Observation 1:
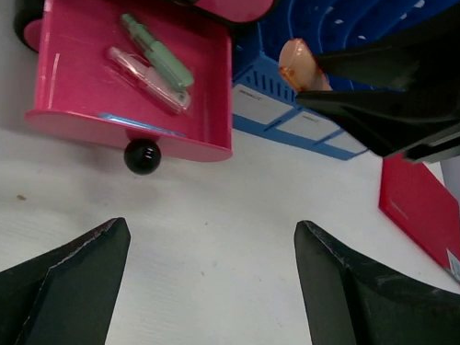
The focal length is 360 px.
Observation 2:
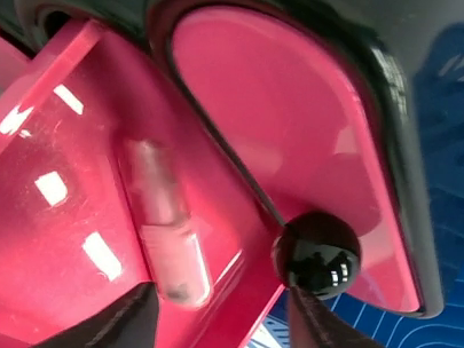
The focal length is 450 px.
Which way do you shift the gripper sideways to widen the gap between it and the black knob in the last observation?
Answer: Left.
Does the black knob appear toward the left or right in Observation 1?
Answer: Left.
